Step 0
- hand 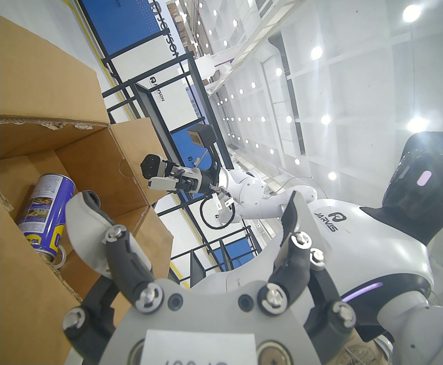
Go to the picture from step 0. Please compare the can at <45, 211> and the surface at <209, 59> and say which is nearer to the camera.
can at <45, 211>
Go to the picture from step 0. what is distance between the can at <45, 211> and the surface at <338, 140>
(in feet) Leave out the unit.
17.8
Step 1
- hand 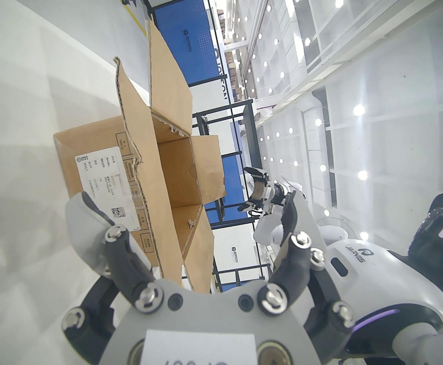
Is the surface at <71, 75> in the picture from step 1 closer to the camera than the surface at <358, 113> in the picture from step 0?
yes
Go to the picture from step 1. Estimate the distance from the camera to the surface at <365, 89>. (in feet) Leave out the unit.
11.4
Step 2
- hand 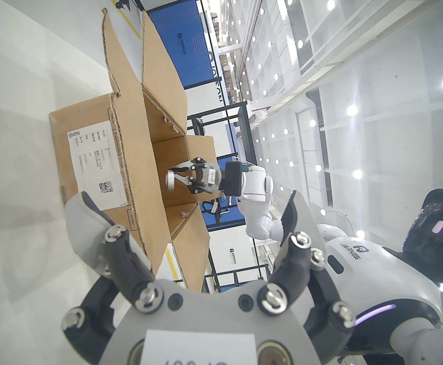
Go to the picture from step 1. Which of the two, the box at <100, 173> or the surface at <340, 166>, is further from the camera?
surface at <340, 166>
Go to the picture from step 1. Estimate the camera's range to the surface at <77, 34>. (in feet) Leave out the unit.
3.6
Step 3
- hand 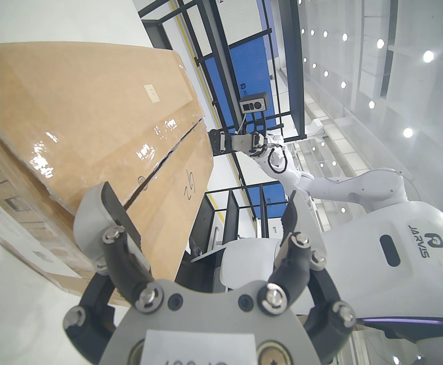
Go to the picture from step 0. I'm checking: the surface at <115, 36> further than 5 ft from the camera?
yes
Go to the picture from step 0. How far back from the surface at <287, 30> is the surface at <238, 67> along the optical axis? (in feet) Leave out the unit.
5.6
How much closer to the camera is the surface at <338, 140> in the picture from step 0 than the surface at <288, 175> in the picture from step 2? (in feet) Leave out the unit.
7.0
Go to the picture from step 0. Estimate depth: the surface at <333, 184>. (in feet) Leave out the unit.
15.3
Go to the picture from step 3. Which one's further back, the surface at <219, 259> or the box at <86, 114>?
surface at <219, 259>
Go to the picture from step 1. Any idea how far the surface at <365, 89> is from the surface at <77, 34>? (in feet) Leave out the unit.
17.1
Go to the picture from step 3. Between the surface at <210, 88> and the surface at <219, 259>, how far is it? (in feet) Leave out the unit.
9.6
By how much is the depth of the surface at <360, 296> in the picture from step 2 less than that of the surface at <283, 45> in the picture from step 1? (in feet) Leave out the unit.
14.3
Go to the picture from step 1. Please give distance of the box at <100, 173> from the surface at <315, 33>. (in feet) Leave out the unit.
19.2
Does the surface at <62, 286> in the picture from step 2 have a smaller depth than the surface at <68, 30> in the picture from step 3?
yes
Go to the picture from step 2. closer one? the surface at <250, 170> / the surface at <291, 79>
surface at <250, 170>
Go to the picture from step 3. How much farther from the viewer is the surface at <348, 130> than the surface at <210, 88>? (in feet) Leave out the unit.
4.6
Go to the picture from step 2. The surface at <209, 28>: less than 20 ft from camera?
yes
